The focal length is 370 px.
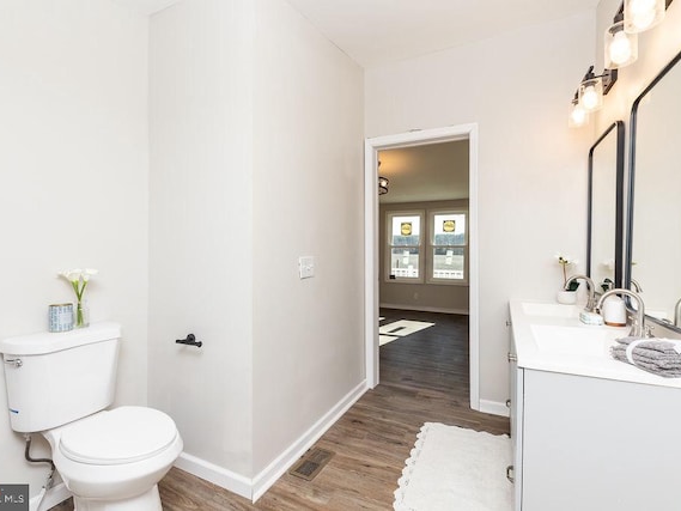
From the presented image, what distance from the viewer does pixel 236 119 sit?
5.78 feet

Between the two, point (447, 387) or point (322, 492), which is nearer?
point (322, 492)

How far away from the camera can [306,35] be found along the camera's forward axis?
2202 millimetres

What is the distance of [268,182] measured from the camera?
184 centimetres

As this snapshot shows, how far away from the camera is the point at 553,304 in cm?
236

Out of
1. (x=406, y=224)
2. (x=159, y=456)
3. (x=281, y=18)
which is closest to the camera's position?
(x=159, y=456)

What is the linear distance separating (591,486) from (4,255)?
2.26 meters

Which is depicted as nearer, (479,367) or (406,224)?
(479,367)

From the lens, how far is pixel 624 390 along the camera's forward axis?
107 cm

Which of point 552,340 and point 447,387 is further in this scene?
point 447,387

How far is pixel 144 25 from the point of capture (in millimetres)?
2017

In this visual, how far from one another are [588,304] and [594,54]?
152cm

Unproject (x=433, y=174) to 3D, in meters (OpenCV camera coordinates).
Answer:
(1.31, -1.15, 5.28)

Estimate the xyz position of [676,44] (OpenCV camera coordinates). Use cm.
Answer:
(115, -72, 131)

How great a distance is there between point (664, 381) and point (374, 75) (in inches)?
106

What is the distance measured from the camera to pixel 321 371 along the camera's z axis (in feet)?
7.78

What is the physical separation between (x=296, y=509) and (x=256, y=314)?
2.94ft

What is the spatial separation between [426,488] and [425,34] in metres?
2.68

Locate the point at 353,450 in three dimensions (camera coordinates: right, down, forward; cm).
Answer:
(7, 114, 216)

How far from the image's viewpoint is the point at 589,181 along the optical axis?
2.31 meters

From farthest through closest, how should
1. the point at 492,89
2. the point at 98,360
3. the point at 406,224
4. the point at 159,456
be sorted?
the point at 406,224
the point at 492,89
the point at 98,360
the point at 159,456

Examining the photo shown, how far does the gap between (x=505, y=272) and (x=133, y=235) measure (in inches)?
92.0

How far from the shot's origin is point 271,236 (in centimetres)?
186
